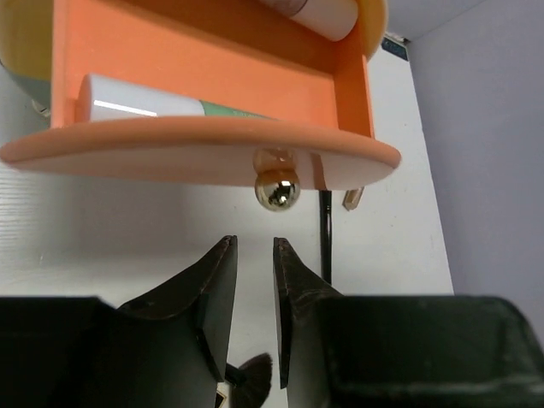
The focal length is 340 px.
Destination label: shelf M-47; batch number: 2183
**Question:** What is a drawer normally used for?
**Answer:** Storage

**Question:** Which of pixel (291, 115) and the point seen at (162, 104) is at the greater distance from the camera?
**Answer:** pixel (291, 115)

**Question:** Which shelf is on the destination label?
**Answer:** The destination label says shelf M-47.

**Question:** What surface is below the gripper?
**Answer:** A plain white surface

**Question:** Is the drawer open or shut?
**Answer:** Open

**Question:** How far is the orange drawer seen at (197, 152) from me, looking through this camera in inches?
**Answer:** ~4.8 in

